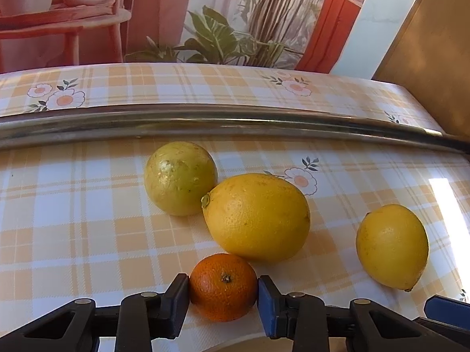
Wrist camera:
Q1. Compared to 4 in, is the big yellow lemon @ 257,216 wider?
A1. no

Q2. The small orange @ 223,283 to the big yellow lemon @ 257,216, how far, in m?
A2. 0.041 m

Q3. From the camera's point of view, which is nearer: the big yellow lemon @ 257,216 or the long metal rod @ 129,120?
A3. the big yellow lemon

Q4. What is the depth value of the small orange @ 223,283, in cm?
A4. 13.8 cm

